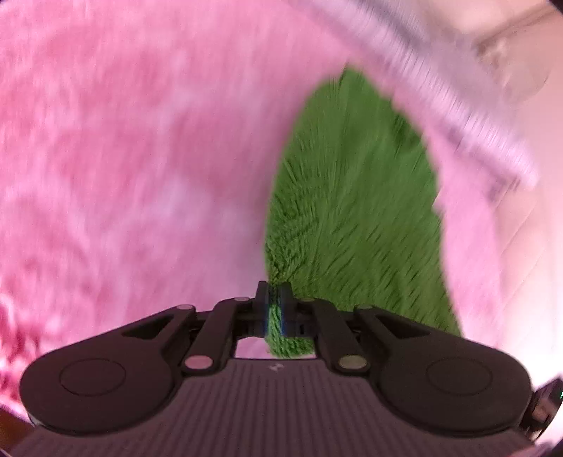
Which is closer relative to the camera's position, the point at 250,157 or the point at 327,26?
the point at 250,157

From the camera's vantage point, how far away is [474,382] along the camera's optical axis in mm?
43

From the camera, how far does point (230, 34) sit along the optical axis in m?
0.328

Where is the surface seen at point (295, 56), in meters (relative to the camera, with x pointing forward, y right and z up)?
(0.397, 0.033, 0.303)

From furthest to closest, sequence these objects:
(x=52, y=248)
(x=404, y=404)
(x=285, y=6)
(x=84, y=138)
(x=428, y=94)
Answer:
(x=428, y=94) > (x=285, y=6) > (x=84, y=138) > (x=52, y=248) > (x=404, y=404)

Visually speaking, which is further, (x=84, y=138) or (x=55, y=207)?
(x=84, y=138)

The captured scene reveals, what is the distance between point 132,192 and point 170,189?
0.034 m

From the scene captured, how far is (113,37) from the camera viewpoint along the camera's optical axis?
221mm

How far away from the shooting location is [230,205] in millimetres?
242

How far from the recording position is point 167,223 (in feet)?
0.668

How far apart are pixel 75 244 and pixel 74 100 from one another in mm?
149

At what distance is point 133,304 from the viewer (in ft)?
0.552

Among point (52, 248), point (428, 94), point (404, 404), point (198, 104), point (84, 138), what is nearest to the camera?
point (404, 404)

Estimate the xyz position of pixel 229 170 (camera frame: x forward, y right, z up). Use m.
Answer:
(0.255, -0.047, 0.056)

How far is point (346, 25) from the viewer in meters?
0.493

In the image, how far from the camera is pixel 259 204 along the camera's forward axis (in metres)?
0.260

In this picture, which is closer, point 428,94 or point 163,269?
point 163,269

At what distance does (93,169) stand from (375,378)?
23.5 cm

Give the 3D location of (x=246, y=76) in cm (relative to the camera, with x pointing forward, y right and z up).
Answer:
(31.7, -4.1, 20.5)

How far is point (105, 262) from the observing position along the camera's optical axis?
166 millimetres

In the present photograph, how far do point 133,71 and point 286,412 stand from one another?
0.325 m

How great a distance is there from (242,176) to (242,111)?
9.3cm

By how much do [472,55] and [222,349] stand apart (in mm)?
1335
